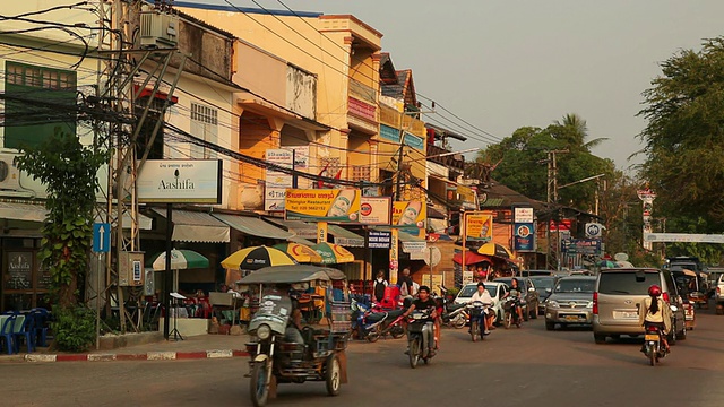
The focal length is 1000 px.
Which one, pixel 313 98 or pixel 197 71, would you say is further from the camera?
pixel 313 98

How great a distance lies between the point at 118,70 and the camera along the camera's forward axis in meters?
23.6

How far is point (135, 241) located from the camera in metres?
24.4

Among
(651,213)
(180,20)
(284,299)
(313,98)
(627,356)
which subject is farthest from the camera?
(651,213)

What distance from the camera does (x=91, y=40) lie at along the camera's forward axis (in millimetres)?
28000

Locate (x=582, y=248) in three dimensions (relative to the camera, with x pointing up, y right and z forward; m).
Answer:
(-3.23, 15.91, 72.62)

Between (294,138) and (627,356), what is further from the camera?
(294,138)

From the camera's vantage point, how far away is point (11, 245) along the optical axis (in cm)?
2723

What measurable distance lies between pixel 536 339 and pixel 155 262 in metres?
10.6

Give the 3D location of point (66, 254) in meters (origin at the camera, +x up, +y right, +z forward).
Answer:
(-1.15, -6.63, 22.50)

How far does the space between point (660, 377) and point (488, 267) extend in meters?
43.3

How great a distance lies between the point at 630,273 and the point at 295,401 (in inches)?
512

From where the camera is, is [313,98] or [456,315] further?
[313,98]

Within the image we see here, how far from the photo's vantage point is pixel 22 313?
2331 centimetres

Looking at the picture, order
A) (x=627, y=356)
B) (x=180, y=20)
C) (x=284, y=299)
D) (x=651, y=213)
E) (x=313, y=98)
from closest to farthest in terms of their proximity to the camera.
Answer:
(x=284, y=299) < (x=627, y=356) < (x=180, y=20) < (x=313, y=98) < (x=651, y=213)

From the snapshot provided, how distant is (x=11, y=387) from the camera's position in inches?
629

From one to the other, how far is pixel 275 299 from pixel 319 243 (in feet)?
64.8

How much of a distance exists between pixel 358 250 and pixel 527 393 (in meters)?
33.2

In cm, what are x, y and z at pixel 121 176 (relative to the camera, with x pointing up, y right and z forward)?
(63, -569, 2380)

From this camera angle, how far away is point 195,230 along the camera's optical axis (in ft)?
100

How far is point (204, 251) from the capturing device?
3503 centimetres

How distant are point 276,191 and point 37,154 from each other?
1495cm

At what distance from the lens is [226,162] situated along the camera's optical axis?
118 feet
